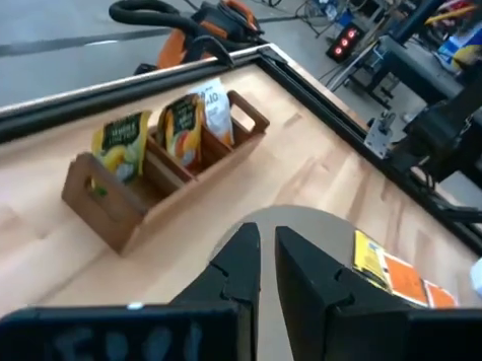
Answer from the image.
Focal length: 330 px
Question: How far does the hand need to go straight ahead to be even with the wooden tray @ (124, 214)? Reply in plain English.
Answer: Approx. 5.5 in.

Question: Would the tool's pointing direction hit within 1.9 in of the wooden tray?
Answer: No.

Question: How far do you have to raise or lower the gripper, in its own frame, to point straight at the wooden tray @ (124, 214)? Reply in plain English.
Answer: It's 2.3 in down.

